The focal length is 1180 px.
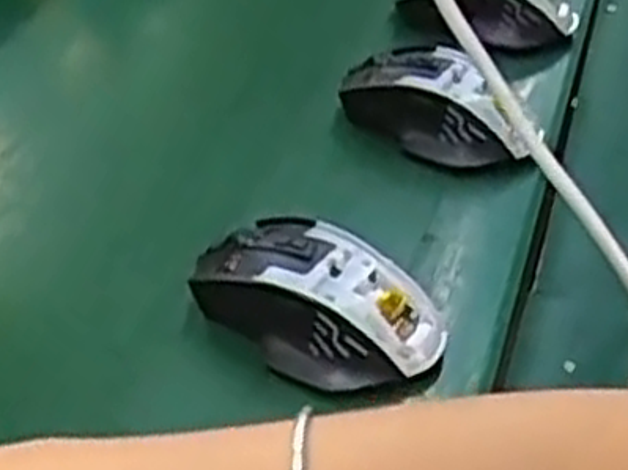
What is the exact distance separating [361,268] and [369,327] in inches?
1.27

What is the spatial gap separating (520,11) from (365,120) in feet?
0.477

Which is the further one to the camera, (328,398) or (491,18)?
(491,18)

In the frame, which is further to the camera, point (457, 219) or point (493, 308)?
point (457, 219)

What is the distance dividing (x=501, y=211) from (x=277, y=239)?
135 millimetres

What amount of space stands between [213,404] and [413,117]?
20.5 centimetres

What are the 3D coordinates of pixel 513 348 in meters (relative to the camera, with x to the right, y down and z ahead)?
(0.089, 0.051, 0.524)

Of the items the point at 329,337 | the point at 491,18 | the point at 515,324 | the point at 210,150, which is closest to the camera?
the point at 329,337

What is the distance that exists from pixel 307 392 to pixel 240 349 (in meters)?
0.039

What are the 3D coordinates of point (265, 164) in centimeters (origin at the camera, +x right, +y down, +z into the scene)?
(-2.6, -3.8, 63.9)

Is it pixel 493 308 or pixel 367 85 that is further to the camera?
pixel 367 85

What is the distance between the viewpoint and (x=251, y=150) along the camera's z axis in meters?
0.657

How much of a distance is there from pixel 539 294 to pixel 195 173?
0.216m

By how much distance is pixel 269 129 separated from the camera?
0.672 metres

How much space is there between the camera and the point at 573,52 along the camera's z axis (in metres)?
0.748

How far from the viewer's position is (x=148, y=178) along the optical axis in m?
0.703

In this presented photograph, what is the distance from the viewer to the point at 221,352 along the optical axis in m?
0.531

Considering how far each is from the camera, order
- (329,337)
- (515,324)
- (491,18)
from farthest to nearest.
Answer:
1. (491,18)
2. (515,324)
3. (329,337)

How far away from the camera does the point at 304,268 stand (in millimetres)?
506

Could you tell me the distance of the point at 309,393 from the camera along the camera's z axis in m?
0.502

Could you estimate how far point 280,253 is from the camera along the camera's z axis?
0.514 meters

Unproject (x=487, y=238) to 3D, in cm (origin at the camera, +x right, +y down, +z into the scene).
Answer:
(8.7, 0.2, 58.5)

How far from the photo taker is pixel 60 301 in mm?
691
